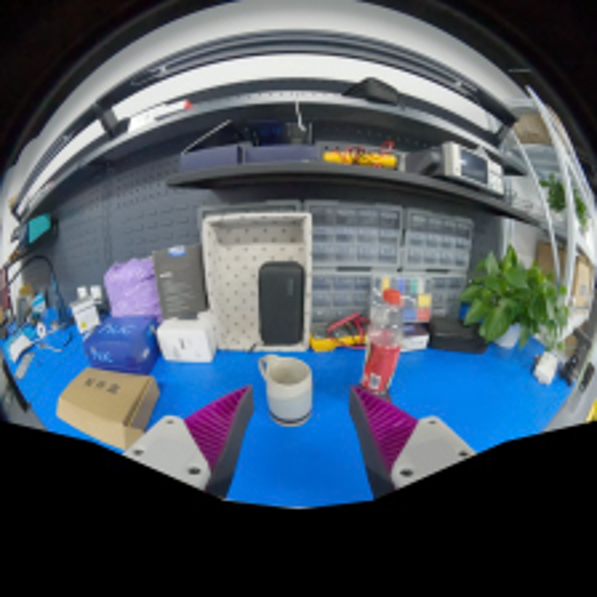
the white mug aperture needed:
0.068 m
range the white mug at (x=286, y=390) to the blue bench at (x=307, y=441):
0.106 m
distance camera to the blue bench:
0.342 m
